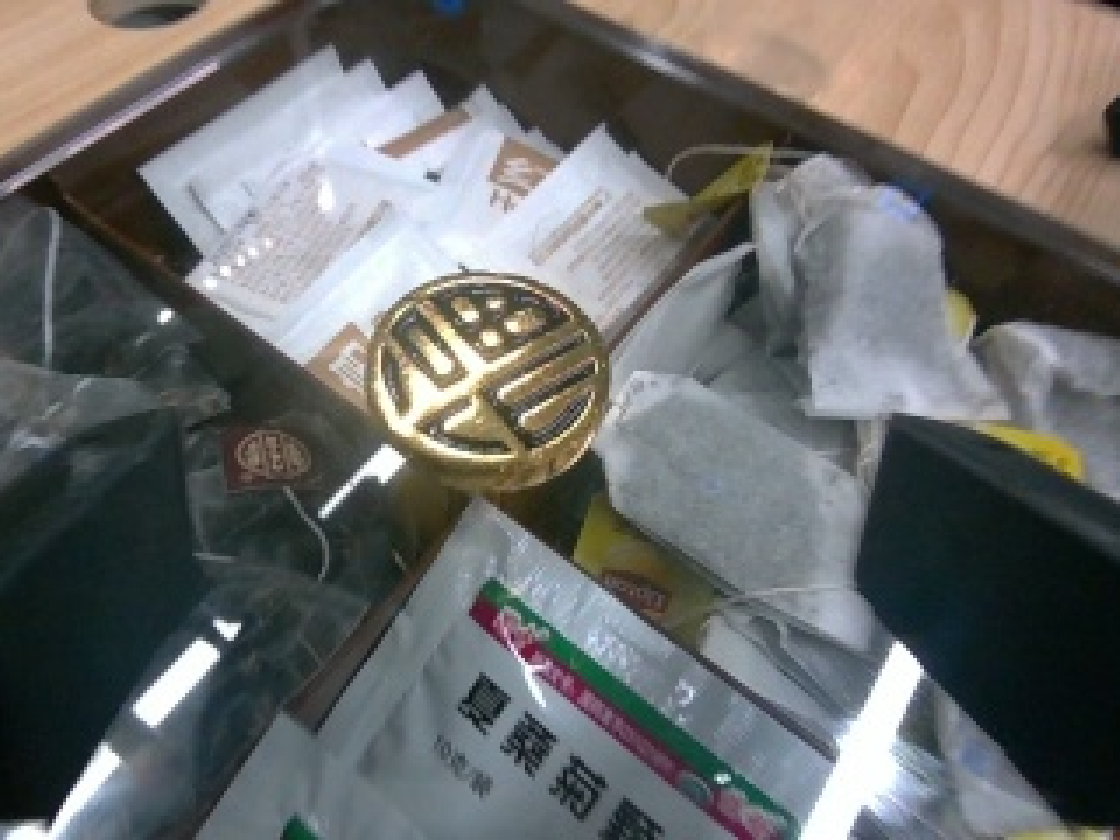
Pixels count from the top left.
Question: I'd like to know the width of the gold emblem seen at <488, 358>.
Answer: Probably around 1.2 inches.

